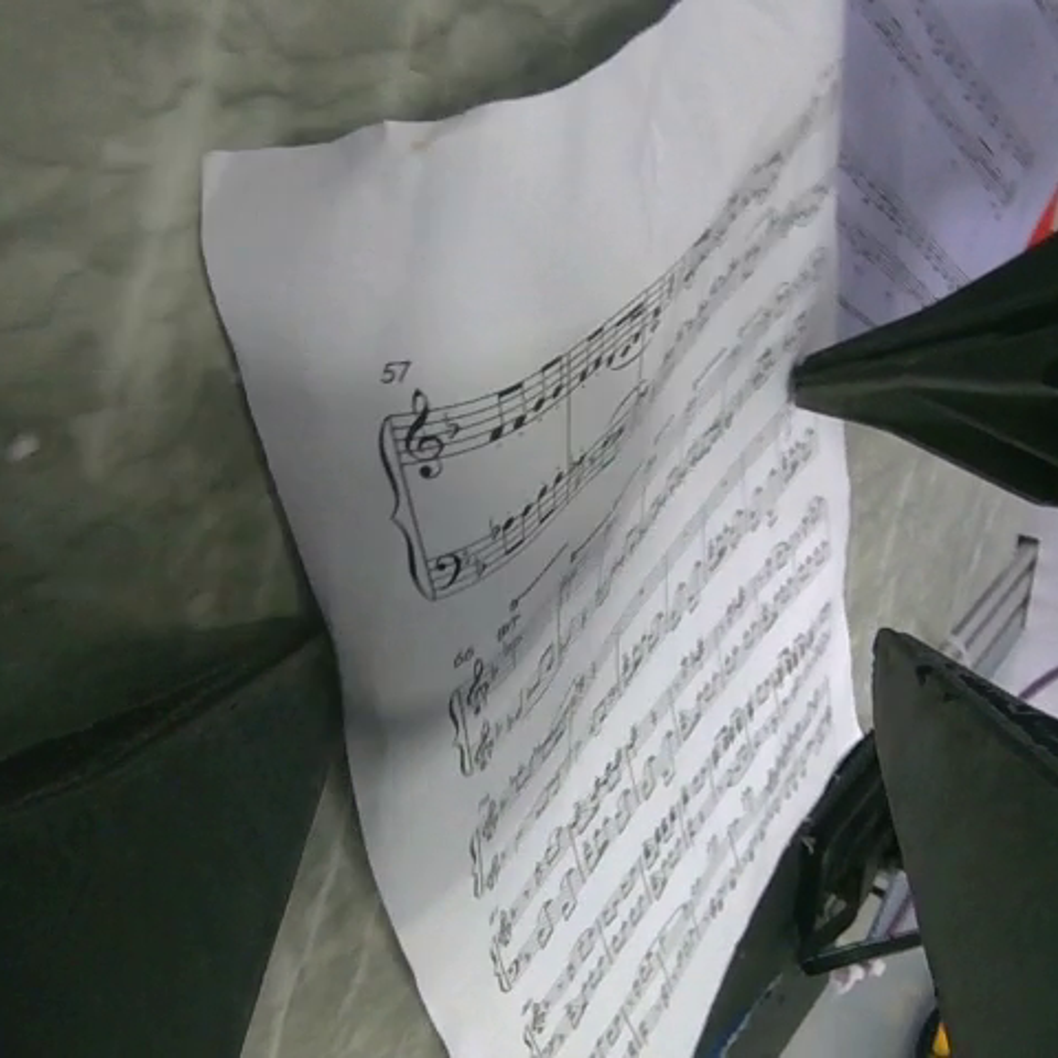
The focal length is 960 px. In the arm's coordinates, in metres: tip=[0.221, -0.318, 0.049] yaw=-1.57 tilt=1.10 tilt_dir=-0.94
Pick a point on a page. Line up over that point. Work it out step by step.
Page: at (525, 276)
Spot straight below the gripper: (421, 594)
Error right in the image ≈ 0.028 m
Error up in the image ≈ 0.053 m
Image right, in the arm's axes = (cos(yaw), sin(yaw)) = (cos(-1.57), sin(-1.57)) = (0.001, -1.000)
Image up, in the arm's axes = (-sin(yaw), cos(yaw)) = (1.000, 0.001)
Move = error right · image right + error up · image up = 0.028 · (0.001, -1.000) + 0.053 · (1.000, 0.001) = (0.053, -0.028) m
New position = tip + move = (0.221, -0.318) + (0.053, -0.028) = (0.274, -0.346) m
Distance to move = √(0.053² + (-0.028)²) = 0.060 m
Lined up before moving (within 0.02 m)? 0.060 ≥ 0.02, so no
